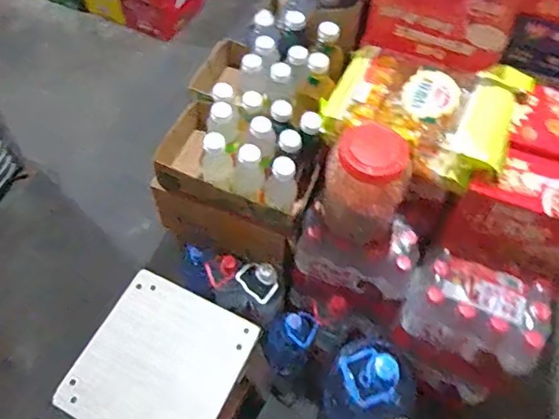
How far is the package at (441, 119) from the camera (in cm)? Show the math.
Endpoints: (341, 74), (508, 145)
True span ~ 36.3 cm
Span in pixels = sqrt((508 - 341)**2 + (145 - 74)**2) = 181 px
Focal length ~ 510 px
Distance from the camera = focal length * true span / span in pixels = 510 * 36.3 / 181 = 102.3 cm
